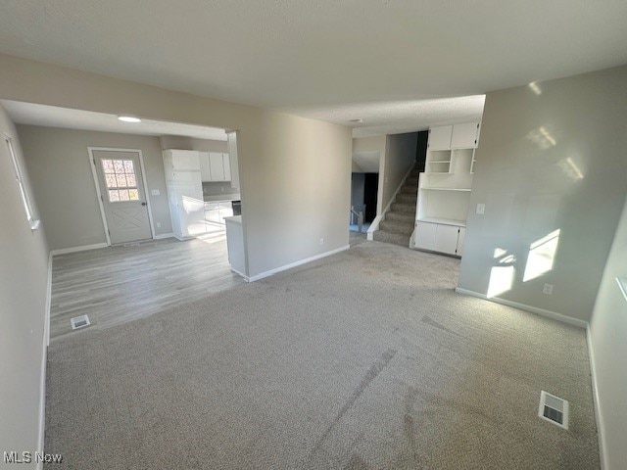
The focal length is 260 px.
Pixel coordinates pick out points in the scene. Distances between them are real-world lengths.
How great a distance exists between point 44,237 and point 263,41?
546 centimetres

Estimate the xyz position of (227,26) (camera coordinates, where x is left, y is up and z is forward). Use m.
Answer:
(0.51, 1.25, 1.53)

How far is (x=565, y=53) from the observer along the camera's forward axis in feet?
6.21

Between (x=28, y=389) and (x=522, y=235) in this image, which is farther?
(x=522, y=235)

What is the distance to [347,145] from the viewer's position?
4.88 metres

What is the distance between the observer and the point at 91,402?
5.80ft

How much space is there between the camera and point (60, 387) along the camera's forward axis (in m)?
1.89

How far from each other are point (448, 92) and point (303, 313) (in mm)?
2906

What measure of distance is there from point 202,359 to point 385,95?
3.22 meters

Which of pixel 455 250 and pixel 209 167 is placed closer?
pixel 455 250

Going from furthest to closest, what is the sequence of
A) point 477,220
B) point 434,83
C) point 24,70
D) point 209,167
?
point 209,167, point 477,220, point 434,83, point 24,70

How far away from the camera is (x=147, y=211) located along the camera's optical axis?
5.98 meters

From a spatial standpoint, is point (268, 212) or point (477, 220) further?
point (268, 212)

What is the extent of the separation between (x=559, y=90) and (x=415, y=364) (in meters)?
2.89

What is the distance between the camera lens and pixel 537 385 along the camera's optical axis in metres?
1.91

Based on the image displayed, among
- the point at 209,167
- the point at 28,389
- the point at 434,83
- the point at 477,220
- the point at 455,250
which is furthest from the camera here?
the point at 209,167

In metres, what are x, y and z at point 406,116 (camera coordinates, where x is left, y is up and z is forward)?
(-1.39, 1.79, 3.85)

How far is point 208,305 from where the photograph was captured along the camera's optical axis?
10.1 feet

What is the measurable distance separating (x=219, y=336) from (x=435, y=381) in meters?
1.93

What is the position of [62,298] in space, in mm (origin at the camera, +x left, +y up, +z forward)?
(3226, -811, 3281)

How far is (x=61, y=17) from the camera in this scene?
142 centimetres

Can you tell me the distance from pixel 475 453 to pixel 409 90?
3018 millimetres

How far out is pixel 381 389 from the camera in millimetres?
1875
